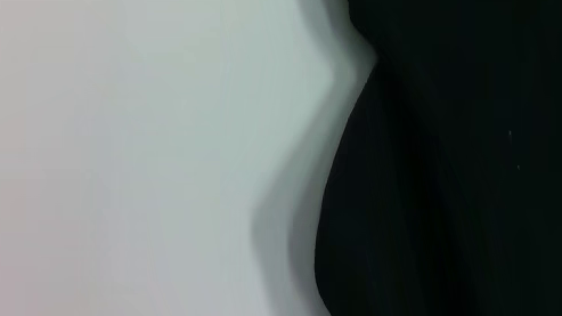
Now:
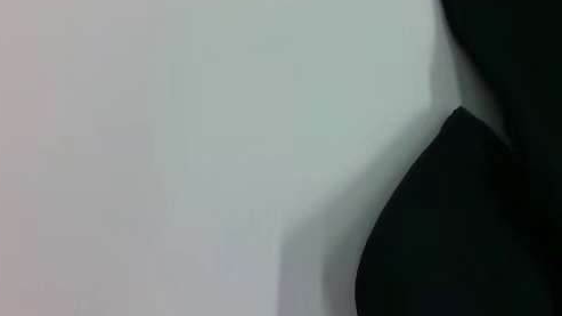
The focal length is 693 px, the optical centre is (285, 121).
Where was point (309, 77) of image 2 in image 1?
out of view
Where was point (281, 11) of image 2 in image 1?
out of view
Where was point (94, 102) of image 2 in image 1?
out of view
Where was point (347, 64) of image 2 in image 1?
out of view
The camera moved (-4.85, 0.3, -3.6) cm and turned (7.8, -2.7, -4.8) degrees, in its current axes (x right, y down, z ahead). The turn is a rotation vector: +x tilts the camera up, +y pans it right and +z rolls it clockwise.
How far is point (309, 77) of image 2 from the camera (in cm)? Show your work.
In image 1: out of view, so can't triangulate
Estimated depth ≈ 28.3 cm
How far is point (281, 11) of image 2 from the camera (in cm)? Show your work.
In image 1: out of view, so can't triangulate
Estimated depth ≈ 29.7 cm
